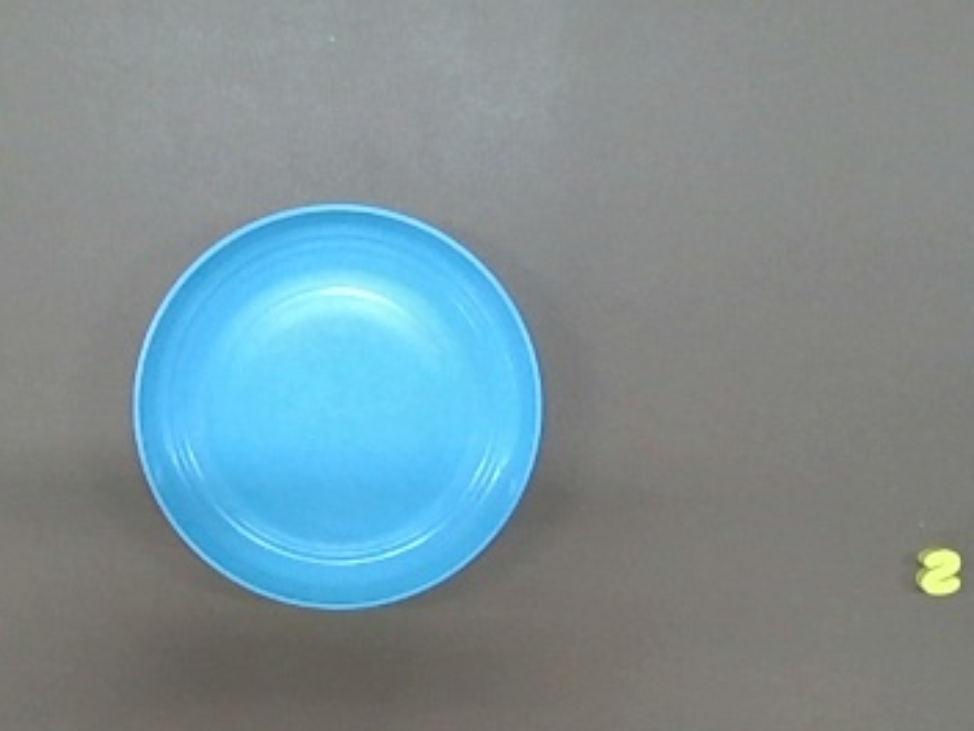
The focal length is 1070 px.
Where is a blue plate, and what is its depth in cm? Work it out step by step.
Position in the image: (335, 373)
Edge pixels: (136, 406), (542, 406)
Size in pixels = 542 - 136 = 406 px
Physical size ≈ 19.6 cm
Depth = focal length · physical size / size in pixels = 1070 · 19.6 / 406 = 51.7 cm
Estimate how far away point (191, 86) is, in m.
0.503
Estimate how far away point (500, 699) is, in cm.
57.6
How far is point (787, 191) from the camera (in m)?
0.512
